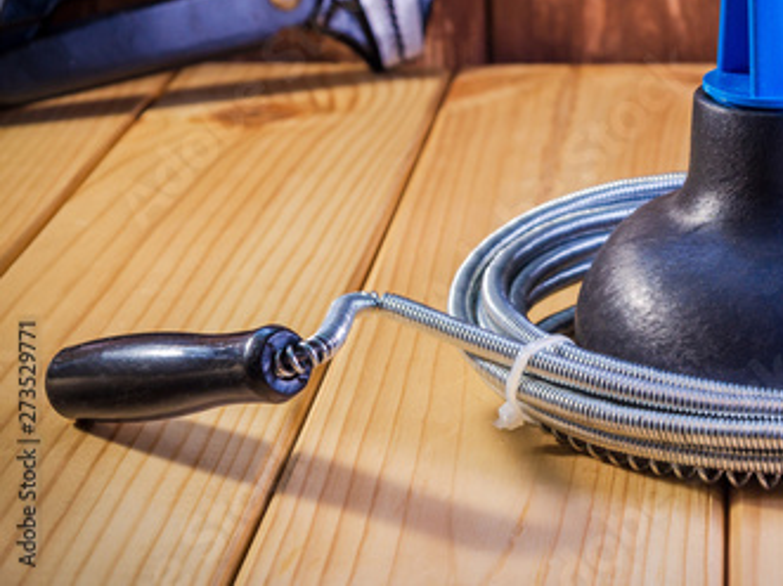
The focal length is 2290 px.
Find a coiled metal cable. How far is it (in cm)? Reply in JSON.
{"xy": [779, 417], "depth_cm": 61.0}
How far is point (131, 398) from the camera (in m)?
0.634
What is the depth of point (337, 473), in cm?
64.3
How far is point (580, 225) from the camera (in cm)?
75.5
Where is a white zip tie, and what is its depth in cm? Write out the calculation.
Pixel: (516, 376)
Edge pixels: (500, 428), (547, 336)
Span in pixels = sqrt((547 - 500)**2 + (428 - 336)**2) = 103 px
Actual span ~ 3.0 cm
Depth = focal length * actual span / span in pixels = 2290 * 3.0 / 103 = 66.7 cm
